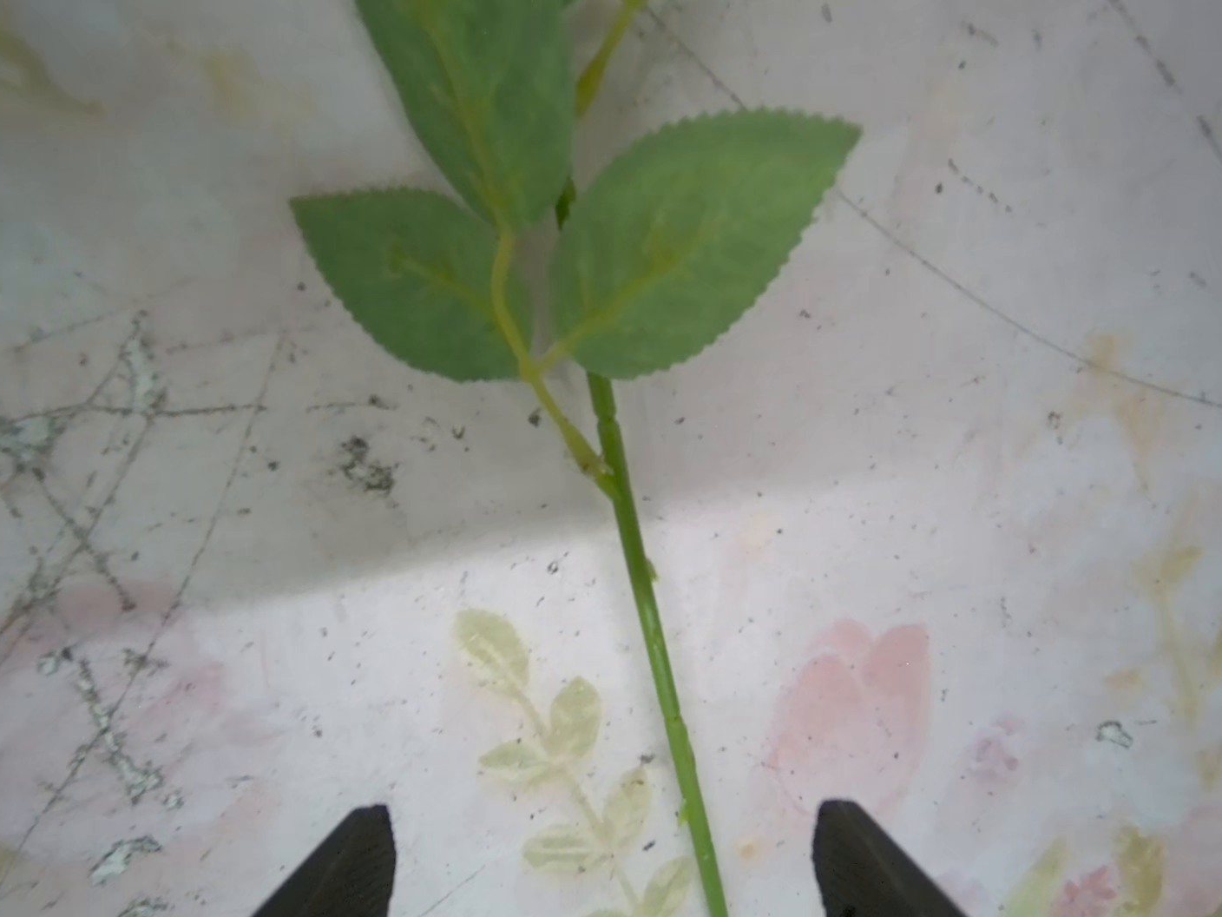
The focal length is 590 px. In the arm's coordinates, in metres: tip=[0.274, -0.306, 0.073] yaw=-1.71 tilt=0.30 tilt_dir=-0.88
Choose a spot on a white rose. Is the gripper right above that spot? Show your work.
White rose: pixel (653, 631)
Going straight down, the gripper lands at: (556, 657)
Gap right in the picture: about 0.024 m
Gap up in the picture: about 0.005 m
Picture right, in the arm's axes = (cos(yaw), sin(yaw)) = (cos(-1.71), sin(-1.71)) = (-0.139, -0.990)
Picture up, in the arm's axes = (-sin(yaw), cos(yaw)) = (0.990, -0.139)
Move = gap right * picture right + gap up * picture up = 0.024 * (-0.139, -0.990) + 0.005 * (0.990, -0.139) = (0.002, -0.024) m
Target = tip + move = (0.274, -0.306) + (0.002, -0.024) = (0.276, -0.330) m
Distance to move = sqrt(0.002^2 + (-0.024)^2) = 0.024 m
Lined up (within 0.02 m)? 0.024 >= 0.02, so no
